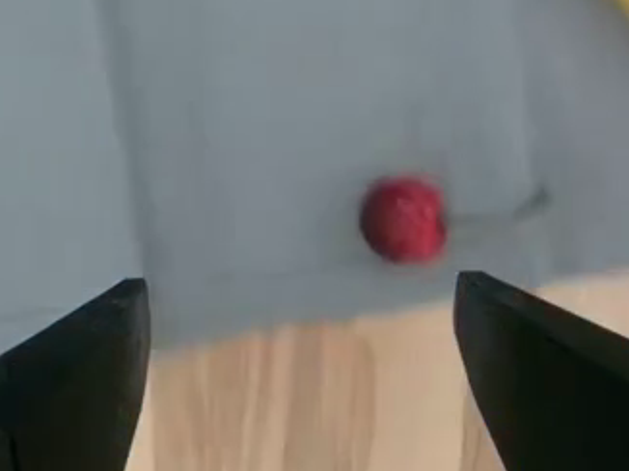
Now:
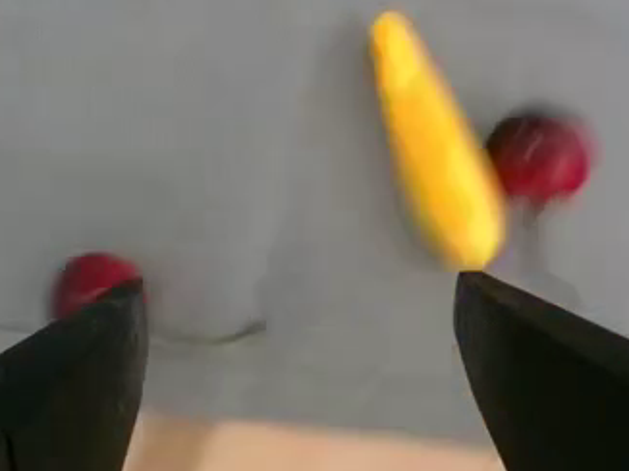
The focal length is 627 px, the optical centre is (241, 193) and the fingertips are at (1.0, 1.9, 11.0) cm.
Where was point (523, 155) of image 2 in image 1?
out of view
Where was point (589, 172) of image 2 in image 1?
out of view
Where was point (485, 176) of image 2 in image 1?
out of view
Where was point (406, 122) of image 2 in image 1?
out of view
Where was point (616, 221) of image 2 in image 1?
out of view
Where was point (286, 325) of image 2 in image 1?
[569, 181]
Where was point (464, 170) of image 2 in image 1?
out of view
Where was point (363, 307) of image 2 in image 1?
out of view
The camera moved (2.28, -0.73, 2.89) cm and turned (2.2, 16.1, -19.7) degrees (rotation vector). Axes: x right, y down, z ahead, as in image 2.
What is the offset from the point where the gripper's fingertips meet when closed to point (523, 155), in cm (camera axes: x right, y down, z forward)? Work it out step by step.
In image 1: out of view, so can't triangulate
Estimated depth ≈ 15.4 cm
Right of the camera = (x - centre x) × depth / focal length = (523 - 241) × 15.4 / 627 = 6.9 cm
Down from the camera = (y - centre y) × depth / focal length = (155 - 193) × 15.4 / 627 = -0.9 cm
From the fingertips = (right, down, depth) - fingertips = (6.9, -0.9, 15.4) - (1.0, 1.9, 11.0) = (5.9, -2.8, 4.4) cm
Between the fingers? no
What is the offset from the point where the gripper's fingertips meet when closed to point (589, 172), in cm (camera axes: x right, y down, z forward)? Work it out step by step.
In image 1: out of view, so can't triangulate
Estimated depth ≈ 15.6 cm
Right of the camera = (x - centre x) × depth / focal length = (589 - 241) × 15.6 / 627 = 8.7 cm
Down from the camera = (y - centre y) × depth / focal length = (172 - 193) × 15.6 / 627 = -0.5 cm
From the fingertips = (right, down, depth) - fingertips = (8.7, -0.5, 15.6) - (1.0, 1.9, 11.0) = (7.7, -2.4, 4.6) cm
Between the fingers? no
